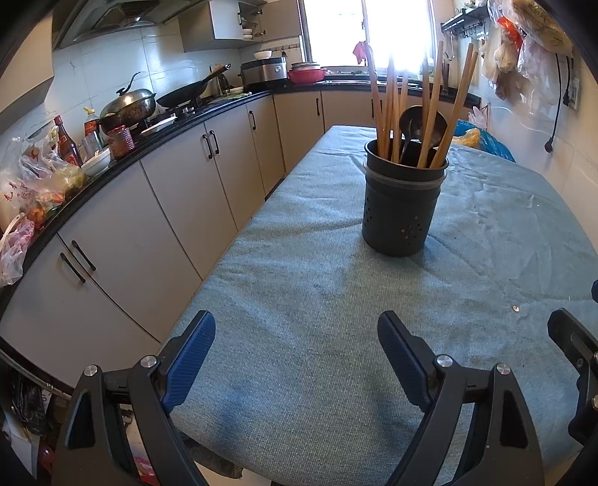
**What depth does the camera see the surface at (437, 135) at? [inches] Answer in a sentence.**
Looking through the camera, the surface at (437, 135) is about 6.6 inches away.

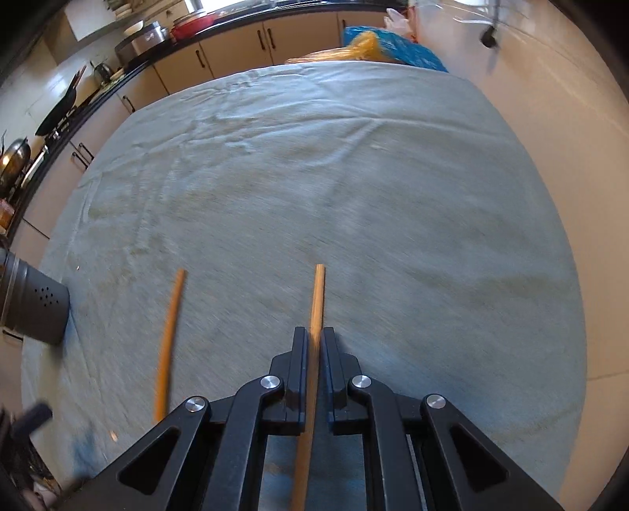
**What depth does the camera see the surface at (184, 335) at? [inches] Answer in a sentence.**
Looking through the camera, the surface at (184, 335) is about 5.4 inches away.

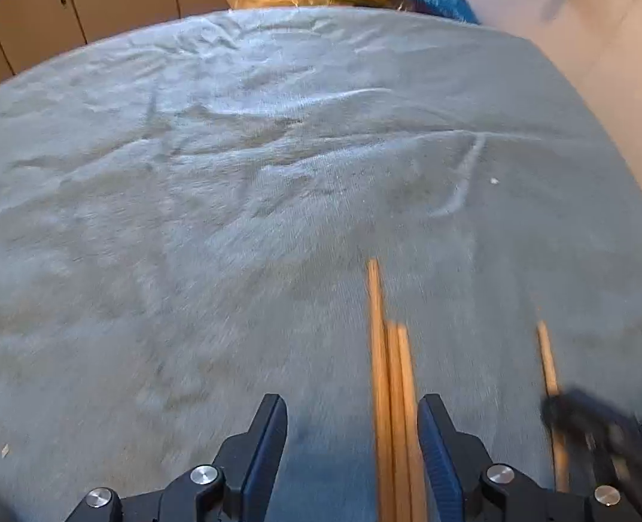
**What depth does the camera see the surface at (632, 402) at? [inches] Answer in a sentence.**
Looking through the camera, the surface at (632, 402) is about 6.2 inches away.

